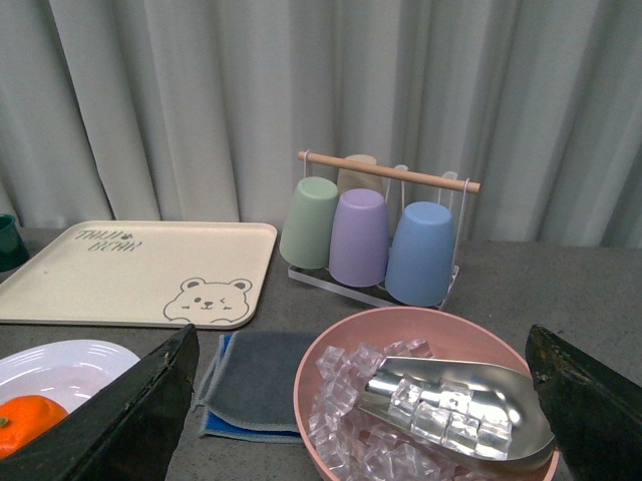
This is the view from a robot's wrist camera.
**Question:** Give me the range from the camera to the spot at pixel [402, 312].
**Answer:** about 15.6 in

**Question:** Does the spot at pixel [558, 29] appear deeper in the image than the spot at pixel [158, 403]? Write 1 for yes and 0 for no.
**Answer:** 1

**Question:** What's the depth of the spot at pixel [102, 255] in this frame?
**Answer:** about 26.2 in

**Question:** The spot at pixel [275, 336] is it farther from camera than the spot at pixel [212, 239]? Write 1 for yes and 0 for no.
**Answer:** 0

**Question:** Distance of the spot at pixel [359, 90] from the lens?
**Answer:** about 24.4 in

